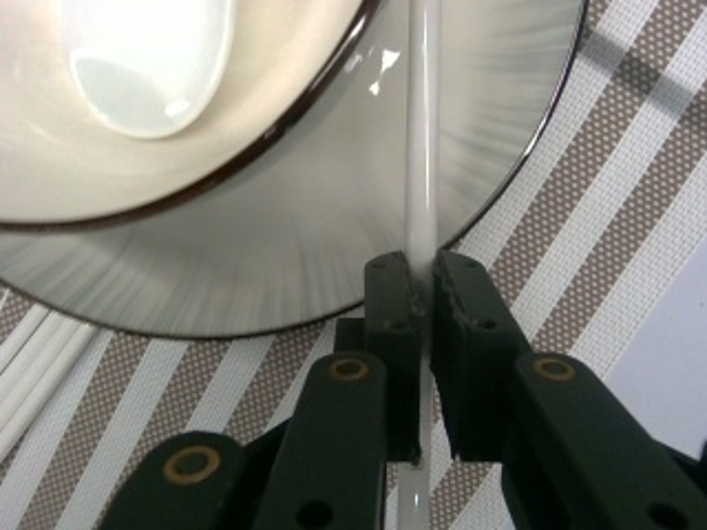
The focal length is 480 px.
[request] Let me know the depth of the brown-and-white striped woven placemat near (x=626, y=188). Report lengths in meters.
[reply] 0.13
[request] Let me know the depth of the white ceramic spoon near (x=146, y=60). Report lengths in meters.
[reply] 0.14
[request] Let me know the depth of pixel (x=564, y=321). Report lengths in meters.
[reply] 0.14
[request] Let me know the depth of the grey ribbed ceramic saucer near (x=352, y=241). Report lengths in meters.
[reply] 0.13
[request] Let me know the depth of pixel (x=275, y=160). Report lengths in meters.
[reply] 0.13
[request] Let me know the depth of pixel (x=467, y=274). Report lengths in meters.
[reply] 0.09
